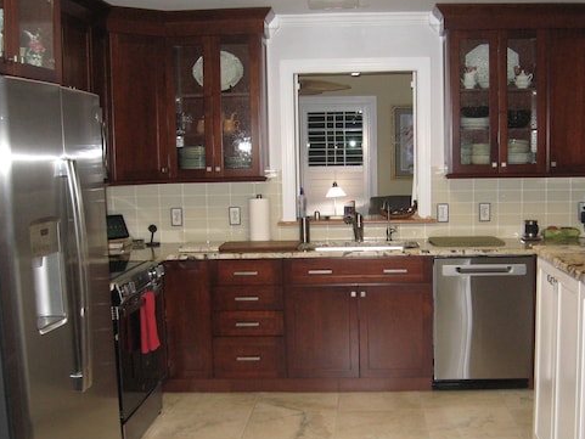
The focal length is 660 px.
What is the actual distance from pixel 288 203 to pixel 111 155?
1228 mm

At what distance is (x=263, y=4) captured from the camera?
163 inches

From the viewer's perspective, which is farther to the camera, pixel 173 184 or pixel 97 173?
pixel 173 184

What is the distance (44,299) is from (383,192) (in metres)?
5.32

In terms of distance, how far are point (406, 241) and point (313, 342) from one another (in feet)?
3.12

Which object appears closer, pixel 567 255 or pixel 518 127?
pixel 567 255

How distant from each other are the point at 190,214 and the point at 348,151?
114 inches

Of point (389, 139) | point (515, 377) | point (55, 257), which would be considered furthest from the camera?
point (389, 139)

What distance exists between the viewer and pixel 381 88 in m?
7.07

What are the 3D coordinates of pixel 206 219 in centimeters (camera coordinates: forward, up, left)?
(469, 0, 61)

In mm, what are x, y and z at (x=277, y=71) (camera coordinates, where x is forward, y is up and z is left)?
(4570, 1017, 98)

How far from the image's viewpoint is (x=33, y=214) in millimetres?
2089

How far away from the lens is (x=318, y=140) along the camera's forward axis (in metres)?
7.19

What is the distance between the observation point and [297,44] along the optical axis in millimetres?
4555

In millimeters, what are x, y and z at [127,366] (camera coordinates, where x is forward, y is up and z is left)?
(3313, -737, 826)

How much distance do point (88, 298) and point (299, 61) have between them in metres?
2.66

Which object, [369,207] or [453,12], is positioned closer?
[453,12]

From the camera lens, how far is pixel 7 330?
1984mm

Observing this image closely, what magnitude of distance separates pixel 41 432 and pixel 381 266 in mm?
2381

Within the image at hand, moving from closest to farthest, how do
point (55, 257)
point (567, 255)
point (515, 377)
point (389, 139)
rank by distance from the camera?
1. point (55, 257)
2. point (567, 255)
3. point (515, 377)
4. point (389, 139)

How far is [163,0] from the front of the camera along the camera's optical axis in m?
4.03

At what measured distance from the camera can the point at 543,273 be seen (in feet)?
9.56

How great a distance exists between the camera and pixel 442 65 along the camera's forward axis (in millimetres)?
4470
